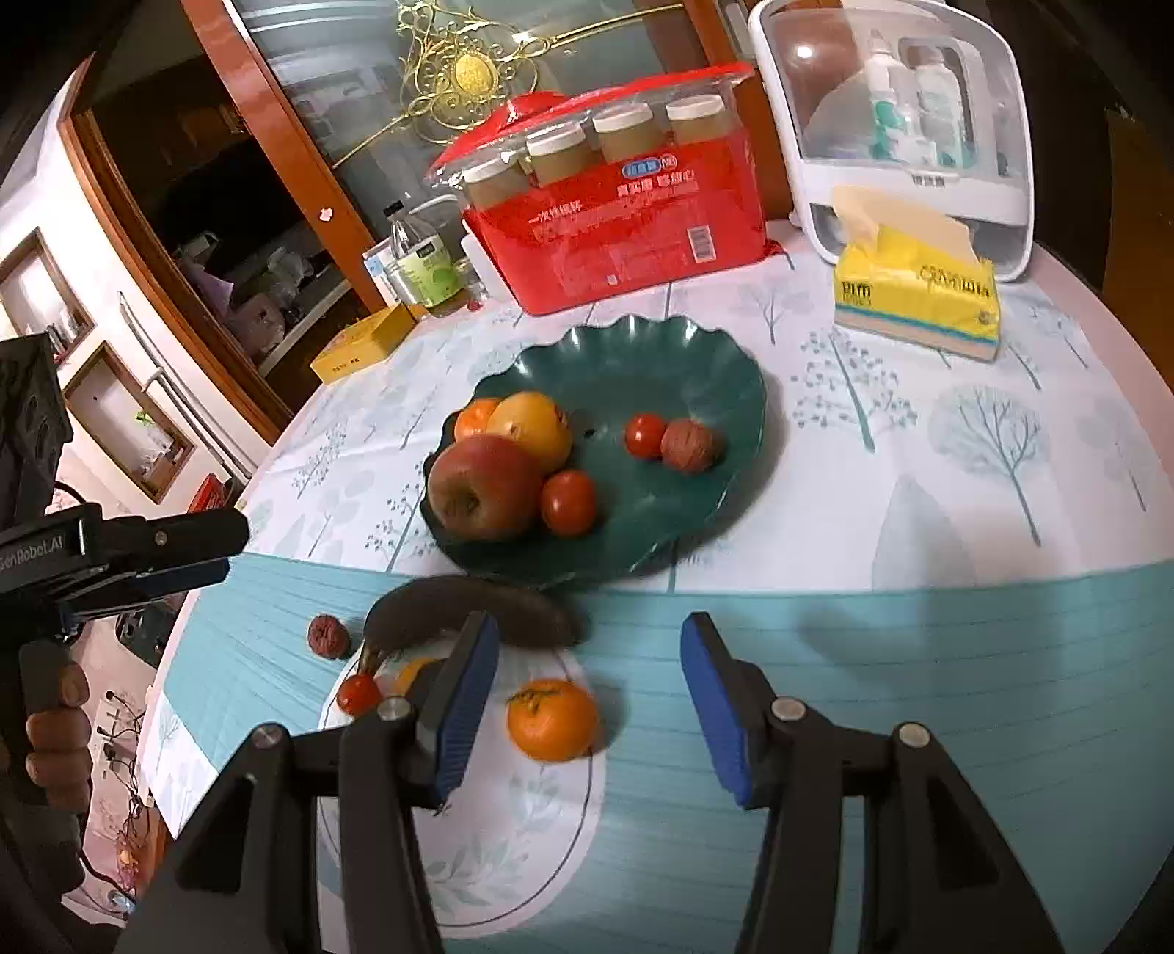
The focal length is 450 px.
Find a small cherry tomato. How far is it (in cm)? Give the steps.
Location: (569, 494)
Opposite edges: (568, 470), (568, 536)
Span in pixels = 536 - 470 = 66 px
True span ≈ 3.7 cm
Distance from the camera = focal length * true span / span in pixels = 450 * 3.7 / 66 = 25.2 cm
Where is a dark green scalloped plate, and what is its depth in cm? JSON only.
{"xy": [670, 369], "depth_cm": 31.3}
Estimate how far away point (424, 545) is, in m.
0.307
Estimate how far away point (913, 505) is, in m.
0.190
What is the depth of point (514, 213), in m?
0.354
